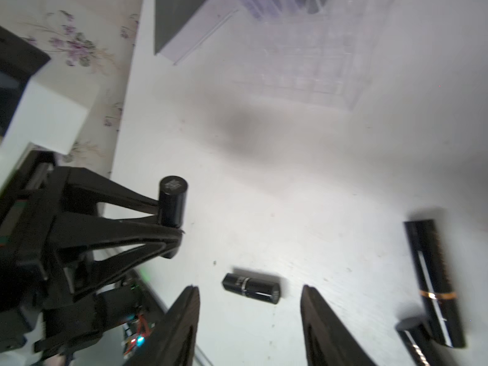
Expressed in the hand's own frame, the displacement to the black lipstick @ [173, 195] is 2.1 inches left, 0.5 inches up and 2.4 inches forward.
